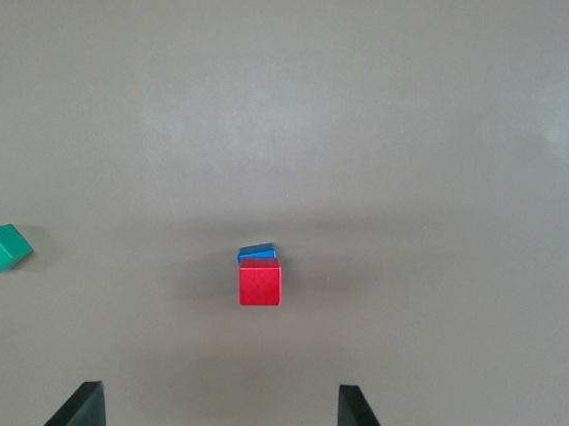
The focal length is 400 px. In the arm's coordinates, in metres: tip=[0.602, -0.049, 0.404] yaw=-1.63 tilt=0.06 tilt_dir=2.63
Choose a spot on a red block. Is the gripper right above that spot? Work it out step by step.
Red block: at (261, 277)
Spot straight below the gripper: (248, 240)
Error right in the picture ~ 0.017 m
Error up in the picture ~ -0.029 m
Picture right, in the arm's axes = (cos(yaw), sin(yaw)) = (cos(-1.63), sin(-1.63)) = (-0.059, -0.998)
Picture up, in the arm's axes = (-sin(yaw), cos(yaw)) = (0.998, -0.059)
Move = error right * picture right + error up * picture up = 0.017 * (-0.059, -0.998) + (-0.029) * (0.998, -0.059) = (-0.030, -0.015) m
New position = tip + move = (0.602, -0.049) + (-0.030, -0.015) = (0.572, -0.064) m
Length of the move = sqrt((-0.030)**2 + (-0.015)**2) = 0.034 m
Lined up (within 0.02 m)? 0.034 >= 0.02, so no
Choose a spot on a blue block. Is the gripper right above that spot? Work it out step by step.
Blue block: at (265, 250)
Spot straight below the gripper: (248, 240)
Error right in the picture ~ 0.022 m
Error up in the picture ~ -0.008 m
Picture right, in the arm's axes = (cos(yaw), sin(yaw)) = (cos(-1.63), sin(-1.63)) = (-0.059, -0.998)
Picture up, in the arm's axes = (-sin(yaw), cos(yaw)) = (0.998, -0.059)
Move = error right * picture right + error up * picture up = 0.022 * (-0.059, -0.998) + (-0.008) * (0.998, -0.059) = (-0.009, -0.021) m
New position = tip + move = (0.602, -0.049) + (-0.009, -0.021) = (0.593, -0.070) m
Length of the move = sqrt((-0.009)**2 + (-0.021)**2) = 0.023 m
Lined up (within 0.02 m)? 0.023 >= 0.02, so no
